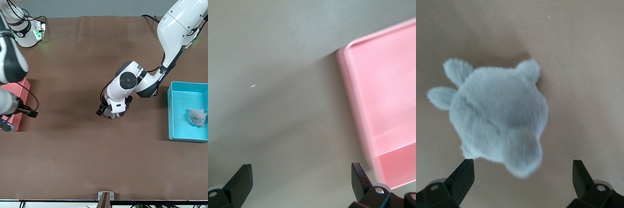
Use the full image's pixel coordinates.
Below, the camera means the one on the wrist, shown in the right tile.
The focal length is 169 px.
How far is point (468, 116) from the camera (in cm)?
15.4
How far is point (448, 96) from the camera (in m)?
0.176
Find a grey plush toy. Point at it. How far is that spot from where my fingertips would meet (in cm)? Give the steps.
Where the fingertips would meet: at (523, 169), depth ≈ 16.4 cm
Grey plush toy: at (498, 119), depth ≈ 15.4 cm
Ahead = object depth − fingertip depth = 15.4 − 16.4 = -1.0 cm
Right of the fingertips ≈ -2.2 cm
Down from the fingertips ≈ -5.0 cm
Straight-line distance = √(ahead² + right² + down²) = √((-1.0)² + (-2.2)² + (-5.0)²) = 5.6 cm
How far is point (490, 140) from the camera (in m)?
0.155
